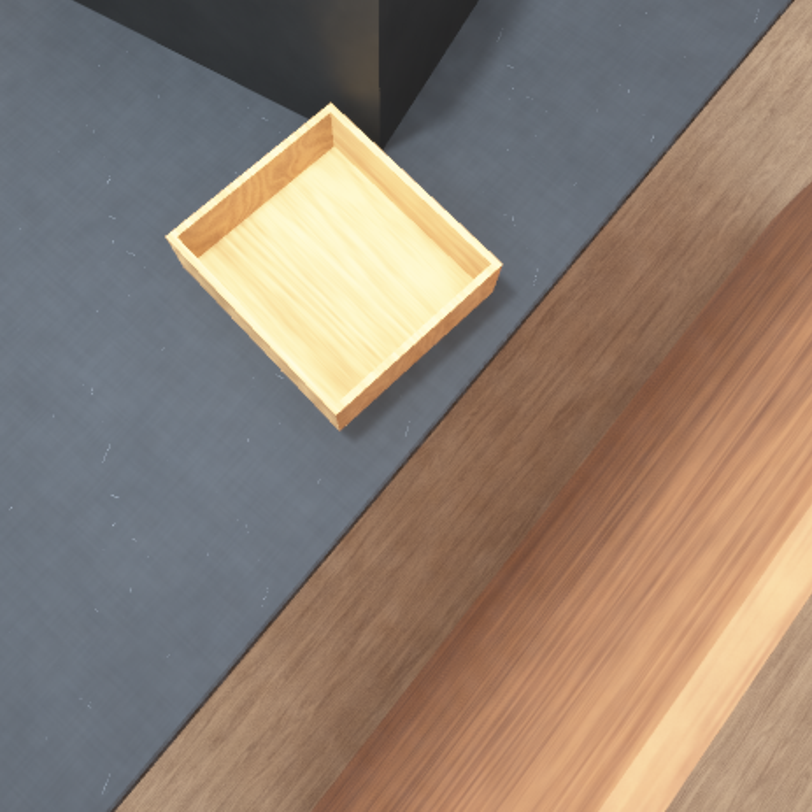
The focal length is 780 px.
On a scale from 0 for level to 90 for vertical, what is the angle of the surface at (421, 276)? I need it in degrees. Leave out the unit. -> 0
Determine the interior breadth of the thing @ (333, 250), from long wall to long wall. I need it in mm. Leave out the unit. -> 144
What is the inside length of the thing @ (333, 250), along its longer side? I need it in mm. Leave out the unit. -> 163
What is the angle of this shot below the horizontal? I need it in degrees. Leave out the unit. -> 76
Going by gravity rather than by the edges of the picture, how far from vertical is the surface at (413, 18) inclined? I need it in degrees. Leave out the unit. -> 0
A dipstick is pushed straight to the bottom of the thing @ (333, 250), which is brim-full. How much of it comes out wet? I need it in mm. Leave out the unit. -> 44
